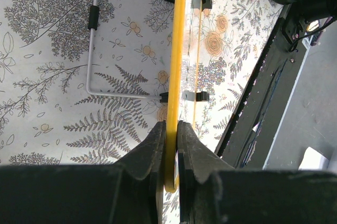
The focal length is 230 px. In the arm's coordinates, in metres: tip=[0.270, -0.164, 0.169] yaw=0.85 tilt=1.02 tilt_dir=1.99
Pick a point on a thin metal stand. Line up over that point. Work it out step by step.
Thin metal stand: at (89, 49)
Spot straight below the gripper: (103, 116)
Error right in the picture ≈ -0.017 m
Error up in the picture ≈ 0.080 m
Picture right, in the arm's axes = (cos(yaw), sin(yaw)) = (cos(0.85), sin(0.85)) = (0.660, 0.751)
Picture up, in the arm's axes = (-sin(yaw), cos(yaw)) = (-0.751, 0.660)
Move = error right × picture right + error up × picture up = -0.017 × (0.660, 0.751) + 0.080 × (-0.751, 0.660) = (-0.071, 0.040) m
New position = tip + move = (0.270, -0.164) + (-0.071, 0.040) = (0.199, -0.124) m
Length of the move = √((-0.071)² + 0.040²) = 0.081 m
Already lined up (within 0.02 m)? 0.081 ≥ 0.02, so no
